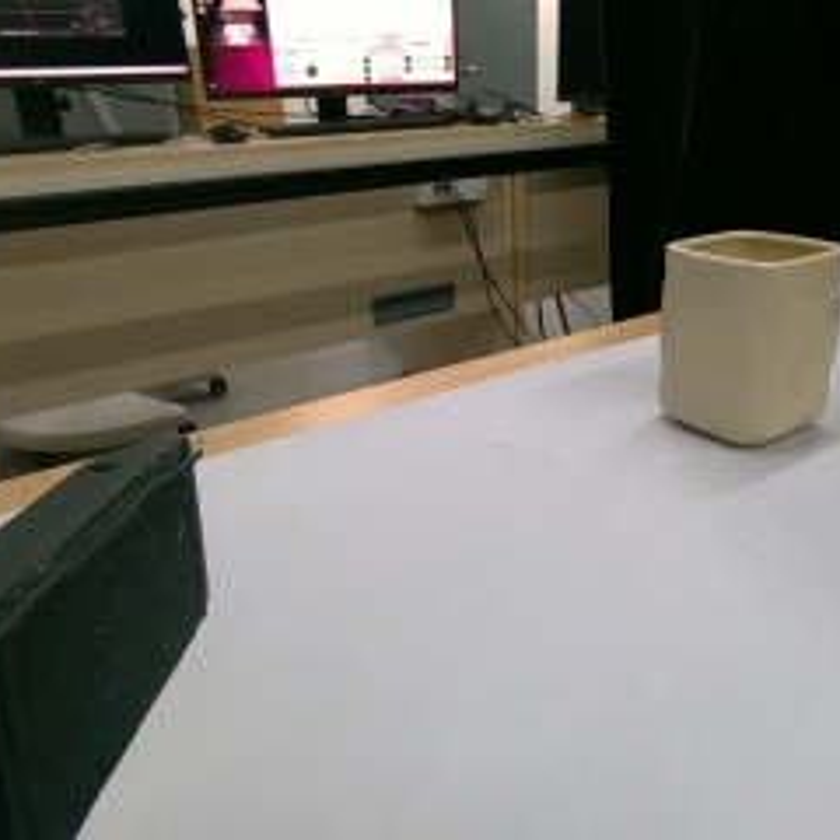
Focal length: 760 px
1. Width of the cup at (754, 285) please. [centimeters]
9.7 centimeters.
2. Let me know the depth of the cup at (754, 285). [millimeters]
395 millimeters.
